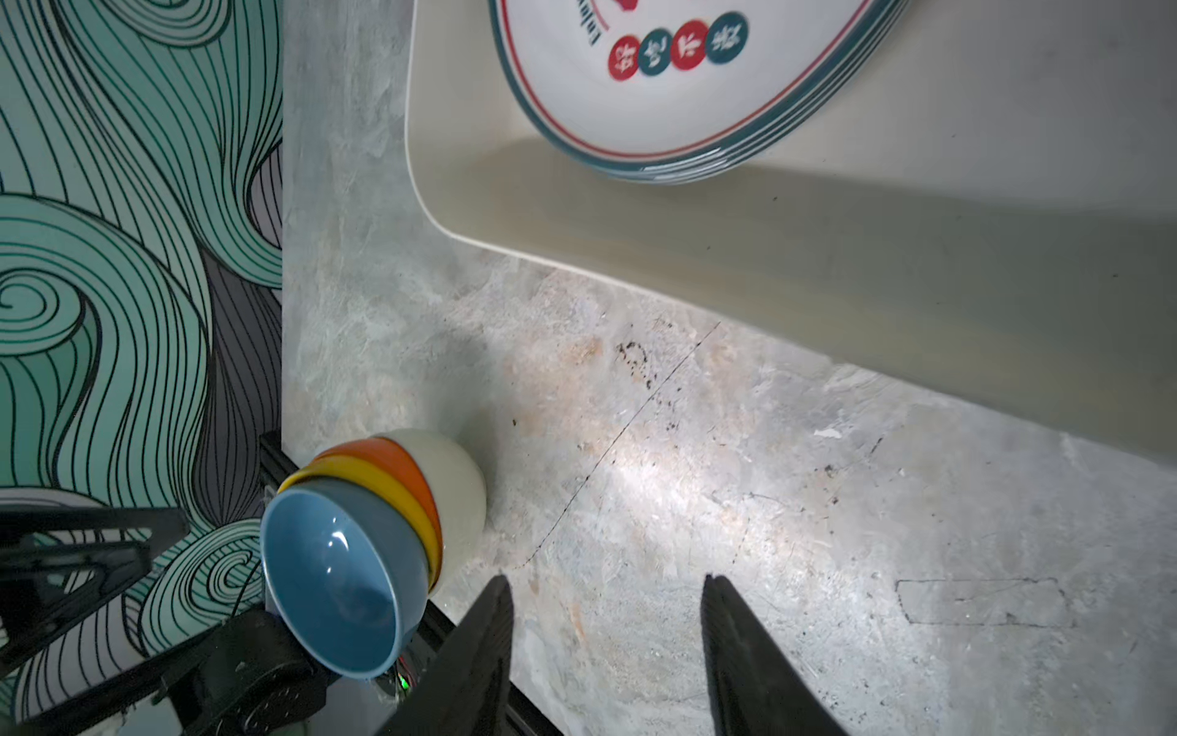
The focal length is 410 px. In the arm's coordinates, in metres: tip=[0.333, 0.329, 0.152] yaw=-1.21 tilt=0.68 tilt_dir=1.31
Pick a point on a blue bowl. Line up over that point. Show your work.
Blue bowl: at (345, 563)
Spot straight below the gripper: (751, 443)
Error right in the image ~ -0.235 m
Error up in the image ~ -0.090 m
Image right, in the arm's axes = (cos(yaw), sin(yaw)) = (cos(-1.21), sin(-1.21)) = (0.353, -0.936)
Image up, in the arm's axes = (-sin(yaw), cos(yaw)) = (0.936, 0.353)
Move = error right * image right + error up * image up = -0.235 * (0.353, -0.936) + (-0.090) * (0.936, 0.353) = (-0.167, 0.188) m
New position = tip + move = (0.333, 0.329) + (-0.167, 0.188) = (0.166, 0.517) m
Distance to move = sqrt((-0.167)**2 + 0.188**2) = 0.251 m
Lined up before moving (within 0.02 m)? 0.251 >= 0.02, so no
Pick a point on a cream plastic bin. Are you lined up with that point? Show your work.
Cream plastic bin: at (950, 236)
Spot straight below the gripper: (751, 443)
Error right in the image ~ 0.073 m
Error up in the image ~ 0.090 m
Image right, in the arm's axes = (cos(yaw), sin(yaw)) = (cos(-1.21), sin(-1.21)) = (0.353, -0.936)
Image up, in the arm's axes = (-sin(yaw), cos(yaw)) = (0.936, 0.353)
Move = error right * image right + error up * image up = 0.073 * (0.353, -0.936) + 0.090 * (0.936, 0.353) = (0.110, -0.037) m
New position = tip + move = (0.333, 0.329) + (0.110, -0.037) = (0.443, 0.292) m
Distance to move = sqrt(0.110**2 + (-0.037)**2) = 0.116 m
Lined up (within 0.02 m)? 0.116 >= 0.02, so no
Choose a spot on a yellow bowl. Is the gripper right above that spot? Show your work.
Yellow bowl: at (337, 466)
Spot straight below the gripper: (751, 443)
Error right in the image ~ -0.217 m
Error up in the image ~ -0.022 m
Image right, in the arm's axes = (cos(yaw), sin(yaw)) = (cos(-1.21), sin(-1.21)) = (0.353, -0.936)
Image up, in the arm's axes = (-sin(yaw), cos(yaw)) = (0.936, 0.353)
Move = error right * image right + error up * image up = -0.217 * (0.353, -0.936) + (-0.022) * (0.936, 0.353) = (-0.097, 0.195) m
New position = tip + move = (0.333, 0.329) + (-0.097, 0.195) = (0.236, 0.524) m
Distance to move = sqrt((-0.097)**2 + 0.195**2) = 0.218 m
Lined up (within 0.02 m)? 0.218 >= 0.02, so no
